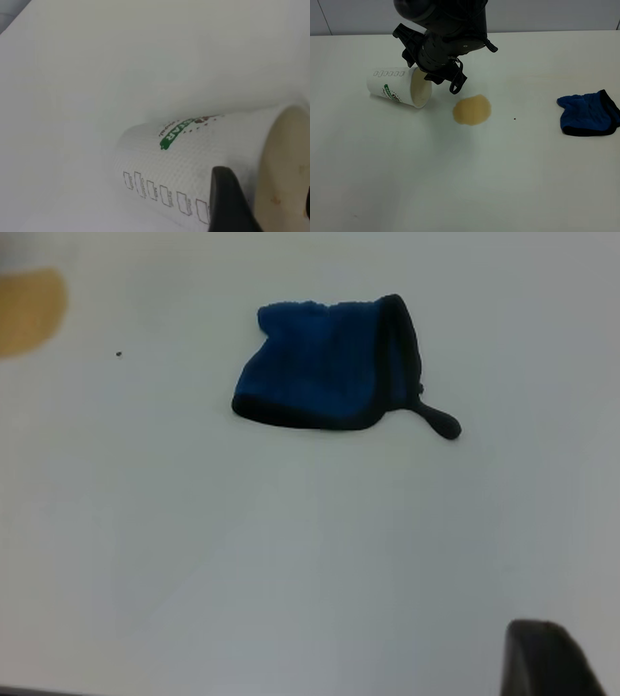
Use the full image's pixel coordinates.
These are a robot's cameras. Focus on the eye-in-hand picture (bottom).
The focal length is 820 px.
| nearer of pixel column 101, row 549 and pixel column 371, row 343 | pixel column 101, row 549 |
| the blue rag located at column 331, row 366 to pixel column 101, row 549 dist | 20 cm |
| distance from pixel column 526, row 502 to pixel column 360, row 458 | 11 cm |
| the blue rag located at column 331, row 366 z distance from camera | 58 cm |
